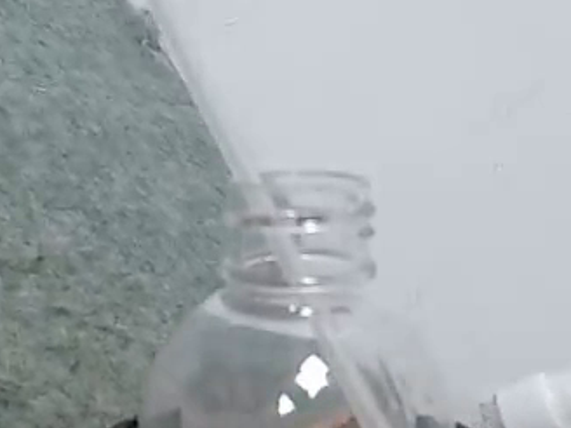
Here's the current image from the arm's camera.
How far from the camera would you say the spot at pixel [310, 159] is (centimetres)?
Its depth is about 50.7 cm.

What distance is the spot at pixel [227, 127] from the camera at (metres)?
Depth: 0.532 m.

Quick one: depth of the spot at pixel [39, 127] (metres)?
About 0.381 m from the camera.

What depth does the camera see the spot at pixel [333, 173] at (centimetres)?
It's roughly 50.1 cm from the lens.

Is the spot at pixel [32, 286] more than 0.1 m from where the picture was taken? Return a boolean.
True

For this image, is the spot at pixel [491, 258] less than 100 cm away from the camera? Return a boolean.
True

